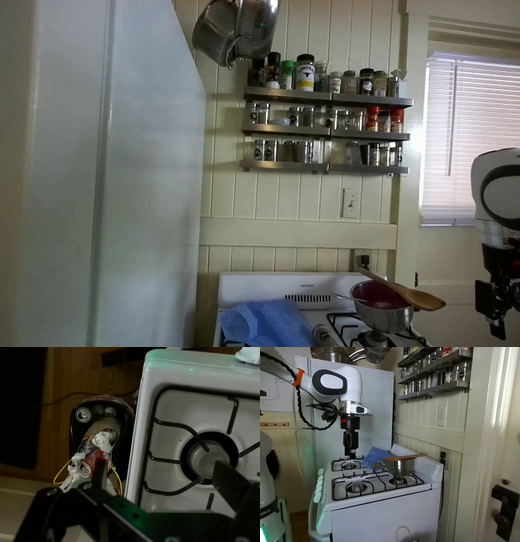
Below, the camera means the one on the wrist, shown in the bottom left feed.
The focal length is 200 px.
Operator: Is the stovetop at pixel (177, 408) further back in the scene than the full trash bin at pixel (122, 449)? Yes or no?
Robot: No.
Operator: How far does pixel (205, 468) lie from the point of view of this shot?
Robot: 34.8 cm.
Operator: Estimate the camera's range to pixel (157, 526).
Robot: 7.6 cm.
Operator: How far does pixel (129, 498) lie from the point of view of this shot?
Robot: 36.7 cm.
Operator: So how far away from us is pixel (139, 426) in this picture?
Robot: 33.3 cm.
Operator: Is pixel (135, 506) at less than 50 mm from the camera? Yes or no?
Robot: No.
